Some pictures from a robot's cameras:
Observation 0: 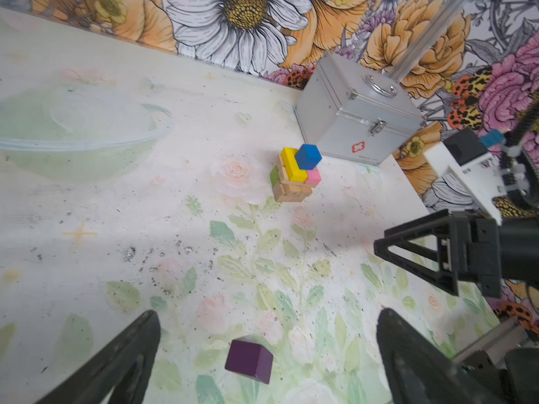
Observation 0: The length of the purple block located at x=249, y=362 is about 5.5 centimeters.
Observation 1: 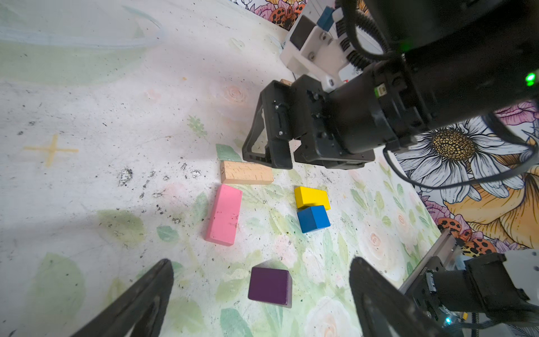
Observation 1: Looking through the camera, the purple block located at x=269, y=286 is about 20.0 centimeters away.
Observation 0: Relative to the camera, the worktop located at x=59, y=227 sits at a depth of 26.8 centimeters.
